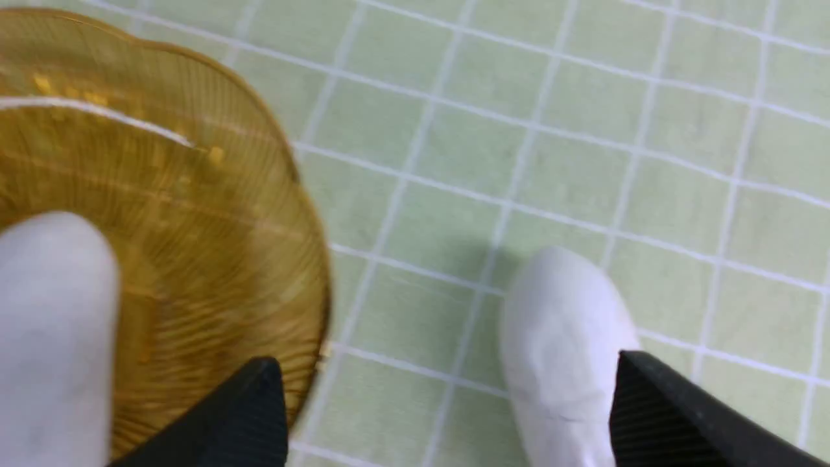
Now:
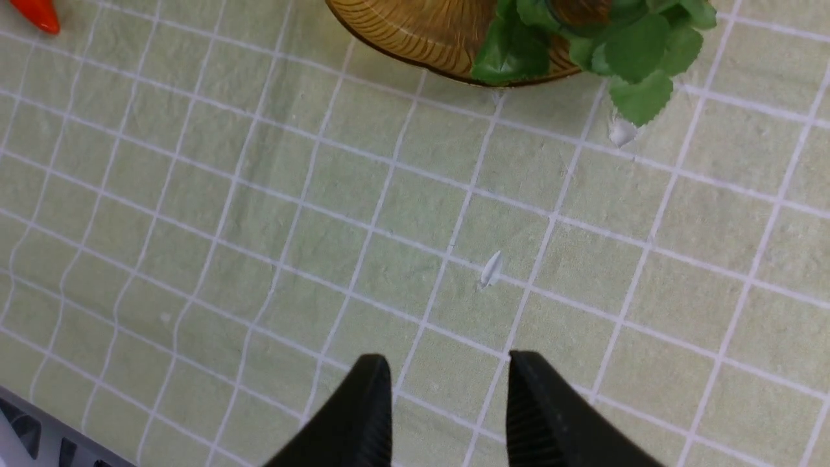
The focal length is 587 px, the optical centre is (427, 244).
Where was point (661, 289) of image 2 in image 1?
out of view
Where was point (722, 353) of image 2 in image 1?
out of view
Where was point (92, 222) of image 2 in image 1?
out of view
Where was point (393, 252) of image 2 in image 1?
out of view
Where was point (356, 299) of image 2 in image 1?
out of view
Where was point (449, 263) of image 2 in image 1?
out of view
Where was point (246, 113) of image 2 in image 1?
out of view
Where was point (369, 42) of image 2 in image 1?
out of view
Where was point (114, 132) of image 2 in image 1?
out of view
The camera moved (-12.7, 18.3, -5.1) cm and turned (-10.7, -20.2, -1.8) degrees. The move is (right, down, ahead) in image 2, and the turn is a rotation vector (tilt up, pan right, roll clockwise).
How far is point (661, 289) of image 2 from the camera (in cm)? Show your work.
In image 1: out of view, so can't triangulate
Depth ≈ 29.5 cm
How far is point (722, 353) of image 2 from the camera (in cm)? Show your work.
In image 1: out of view, so can't triangulate
Depth ≈ 28.5 cm
